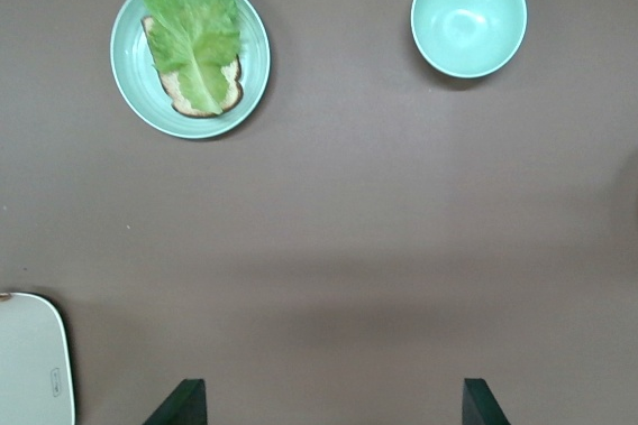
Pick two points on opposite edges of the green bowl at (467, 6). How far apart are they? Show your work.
Physical size ~ 13.4 cm
Edge pixels: (411, 17), (526, 17)
Size in the image = 526 - 411 = 115 px
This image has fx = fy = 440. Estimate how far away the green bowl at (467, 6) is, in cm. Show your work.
Depth = focal length * physical size / size in the image = 440 * 13.4 / 115 = 51.3 cm
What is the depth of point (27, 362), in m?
0.53
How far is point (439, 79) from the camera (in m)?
0.56
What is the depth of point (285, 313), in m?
0.61
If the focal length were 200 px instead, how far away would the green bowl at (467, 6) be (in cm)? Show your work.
Depth = focal length * physical size / size in the image = 200 * 13.4 / 115 = 23.3 cm
